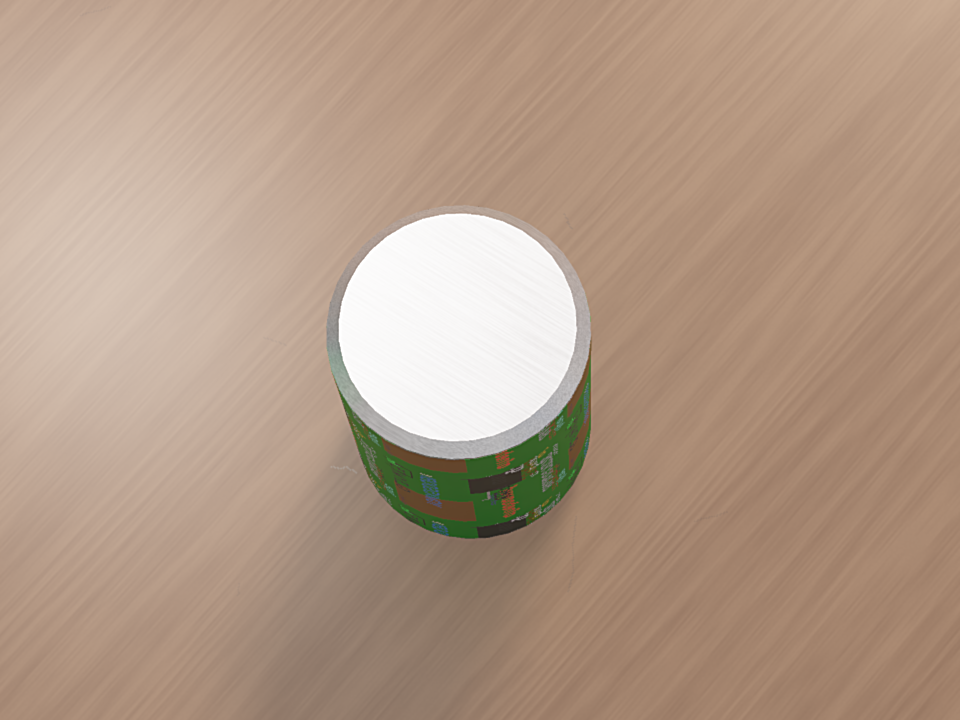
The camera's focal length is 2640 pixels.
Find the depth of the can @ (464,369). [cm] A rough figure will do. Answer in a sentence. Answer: Its depth is about 73 cm.
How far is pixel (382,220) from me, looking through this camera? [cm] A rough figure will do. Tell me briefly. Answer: About 86 cm.
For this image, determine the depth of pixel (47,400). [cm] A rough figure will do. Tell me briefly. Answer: Roughly 85 cm from the viewpoint.
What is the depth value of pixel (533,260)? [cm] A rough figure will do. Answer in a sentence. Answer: It's about 74 cm away.
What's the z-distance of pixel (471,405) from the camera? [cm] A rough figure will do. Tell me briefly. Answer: 73 cm from the camera.
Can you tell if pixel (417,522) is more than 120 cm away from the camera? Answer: no
